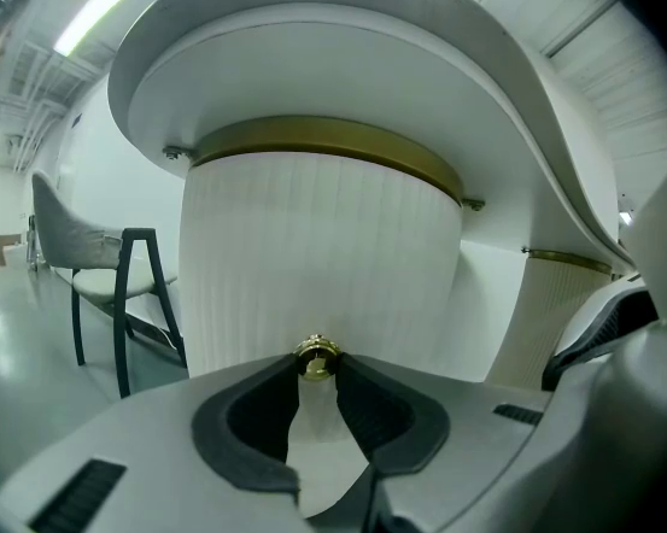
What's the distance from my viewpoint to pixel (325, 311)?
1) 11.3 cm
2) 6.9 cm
1) 11.3 cm
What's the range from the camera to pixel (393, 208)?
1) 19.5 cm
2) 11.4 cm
2) 11.4 cm
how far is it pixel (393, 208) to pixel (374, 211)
1.4 cm.
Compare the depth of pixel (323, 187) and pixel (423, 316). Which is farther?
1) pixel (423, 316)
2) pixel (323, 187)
1) pixel (423, 316)
